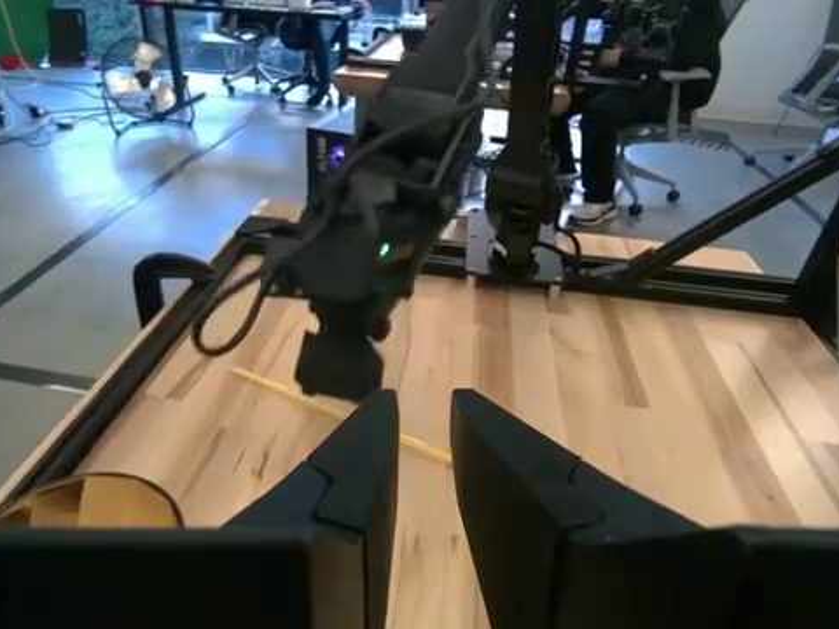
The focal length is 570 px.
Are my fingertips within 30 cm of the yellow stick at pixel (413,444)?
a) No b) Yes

a)

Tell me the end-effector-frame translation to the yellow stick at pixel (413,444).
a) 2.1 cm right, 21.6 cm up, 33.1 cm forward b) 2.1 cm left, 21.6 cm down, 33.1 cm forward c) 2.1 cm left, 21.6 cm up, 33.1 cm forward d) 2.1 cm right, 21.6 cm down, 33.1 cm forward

d)

